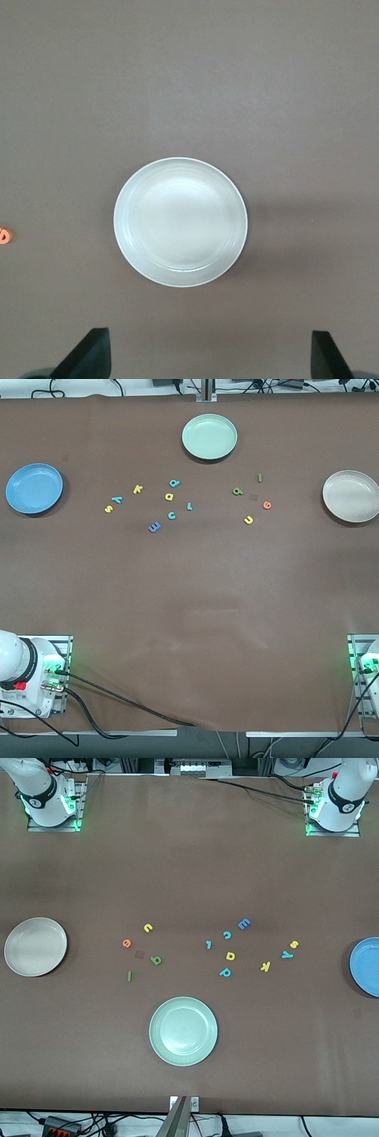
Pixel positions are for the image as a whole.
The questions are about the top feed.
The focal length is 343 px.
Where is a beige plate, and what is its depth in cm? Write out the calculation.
Position in the image: (180, 222)
Opposite edges: (113, 222), (247, 222)
Size in the image = 247 - 113 = 134 px
Physical size ~ 20.1 cm
Distance = focal length * physical size / size in the image = 343 * 20.1 / 134 = 51.5 cm
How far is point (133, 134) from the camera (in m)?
0.508
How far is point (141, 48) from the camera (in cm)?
48.6
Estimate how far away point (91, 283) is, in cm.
55.0
